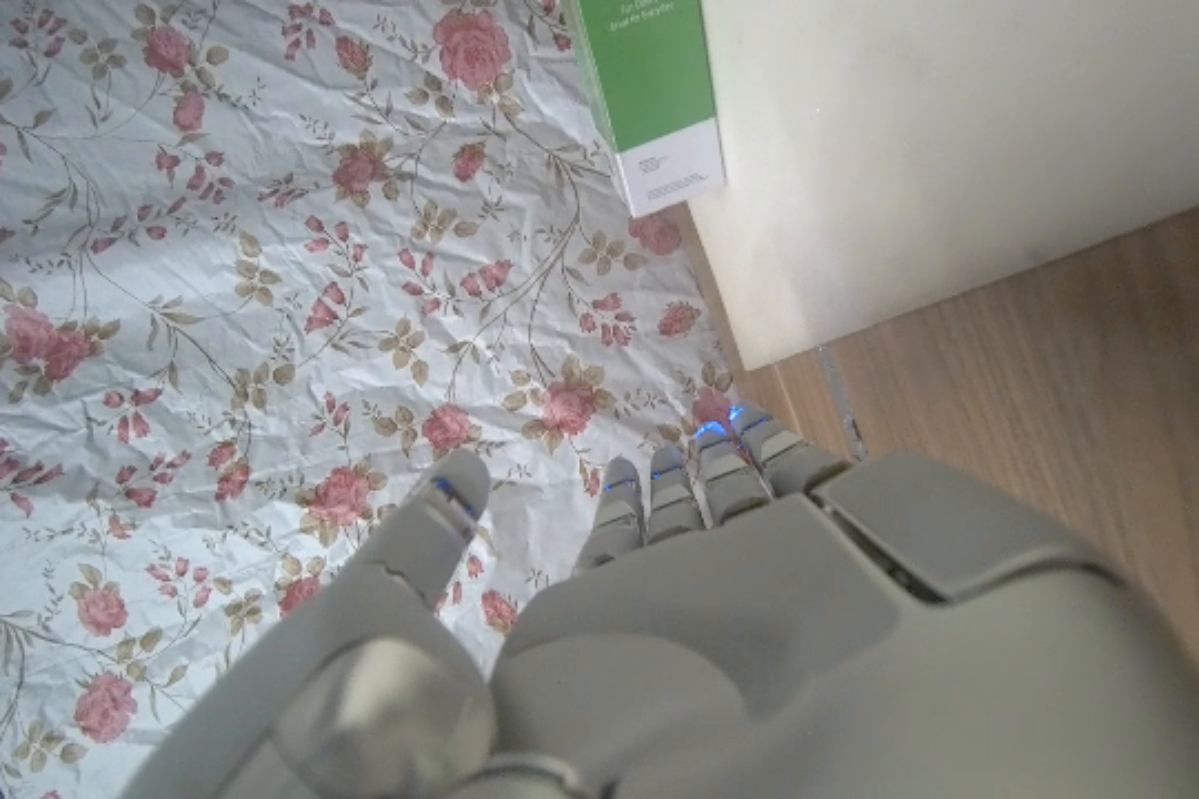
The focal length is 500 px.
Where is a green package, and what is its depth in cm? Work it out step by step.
Position in the image: (653, 89)
Edges: (602, 109), (710, 76)
Size in the image = sqrt((710 - 602)^2 + (109 - 76)^2) = 113 px
Real size: about 6.3 cm
Distance from the camera = focal length * real size / size in the image = 500 * 6.3 / 113 = 27.9 cm
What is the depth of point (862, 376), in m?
0.234
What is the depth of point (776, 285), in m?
0.291
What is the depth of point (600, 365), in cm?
52.1
